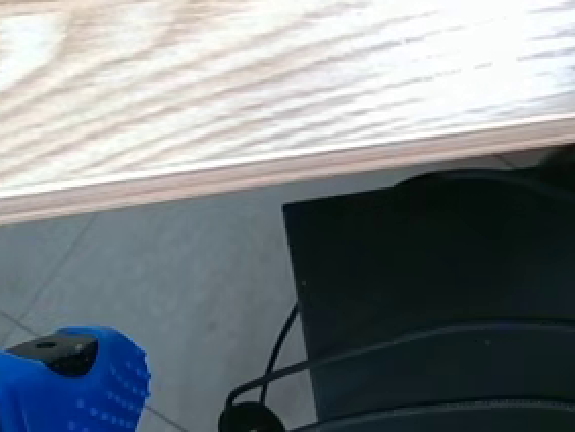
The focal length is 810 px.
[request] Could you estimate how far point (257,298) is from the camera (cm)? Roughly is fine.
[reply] about 84 centimetres
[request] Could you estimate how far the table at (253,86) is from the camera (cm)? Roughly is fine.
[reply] about 16 centimetres
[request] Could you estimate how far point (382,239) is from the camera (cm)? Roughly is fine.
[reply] about 38 centimetres
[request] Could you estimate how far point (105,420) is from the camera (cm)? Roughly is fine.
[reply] about 11 centimetres
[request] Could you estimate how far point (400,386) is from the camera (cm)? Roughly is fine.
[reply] about 36 centimetres
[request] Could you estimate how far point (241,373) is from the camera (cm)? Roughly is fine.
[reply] about 82 centimetres
